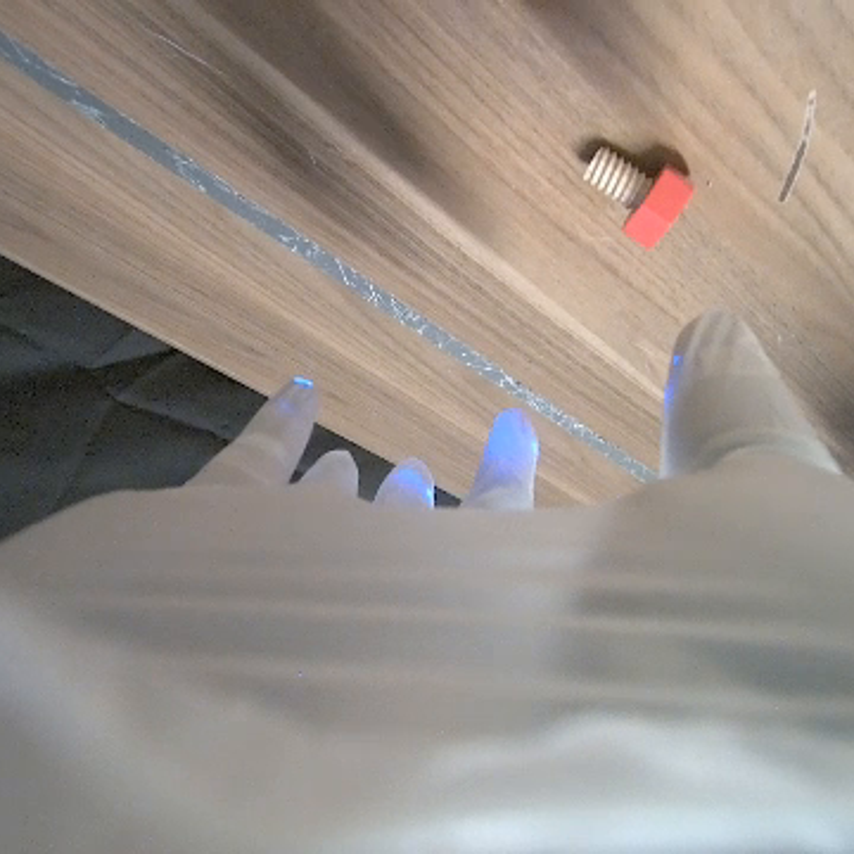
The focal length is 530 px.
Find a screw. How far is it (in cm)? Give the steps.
Location: (658, 198)
Endpoints: (591, 163), (674, 218)
Apparent span = sqrt((674 - 591)**2 + (218 - 163)**2) = 100 px
Real span ~ 3.4 cm
Depth = focal length * real span / apparent span = 530 * 3.4 / 100 = 18.0 cm
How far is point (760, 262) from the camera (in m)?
0.209
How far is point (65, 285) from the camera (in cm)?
43.7
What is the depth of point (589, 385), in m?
0.327
